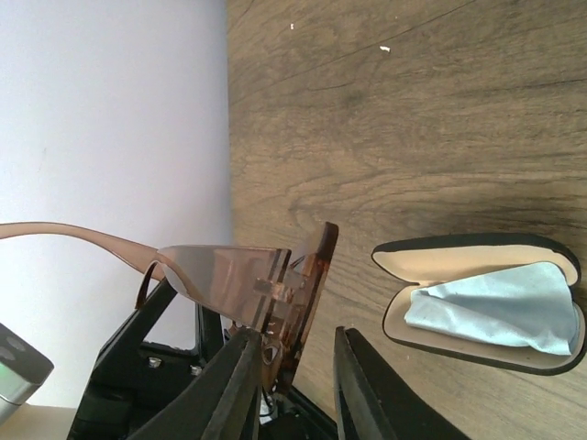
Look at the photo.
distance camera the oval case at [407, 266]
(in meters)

about 0.327 m

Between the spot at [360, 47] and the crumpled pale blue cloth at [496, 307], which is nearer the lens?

the crumpled pale blue cloth at [496, 307]

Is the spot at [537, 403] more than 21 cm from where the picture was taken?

yep

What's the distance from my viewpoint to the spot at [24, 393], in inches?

about 5.9 in

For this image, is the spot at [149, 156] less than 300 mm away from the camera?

nope

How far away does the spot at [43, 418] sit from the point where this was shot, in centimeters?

about 15.9 cm

